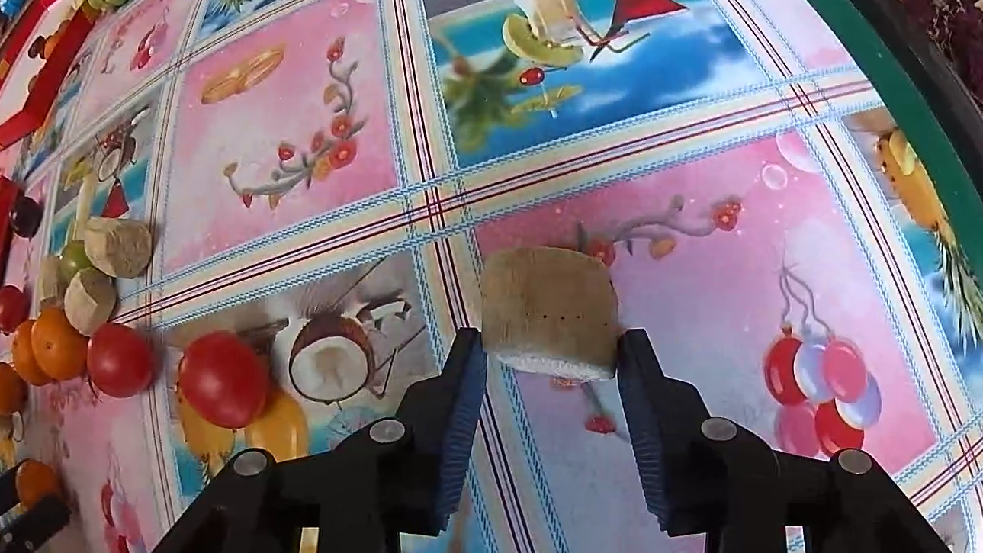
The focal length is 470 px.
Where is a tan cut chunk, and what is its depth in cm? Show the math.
Position in the image: (546, 300)
Endpoints: (482, 313), (617, 313)
Size in the image = 617 - 482 = 135 px
Actual size ≈ 3.4 cm
Distance = focal length · actual size / size in the image = 470 · 3.4 / 135 = 11.8 cm
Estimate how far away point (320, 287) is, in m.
0.147
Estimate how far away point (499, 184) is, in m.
0.157
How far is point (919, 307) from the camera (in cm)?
12.5
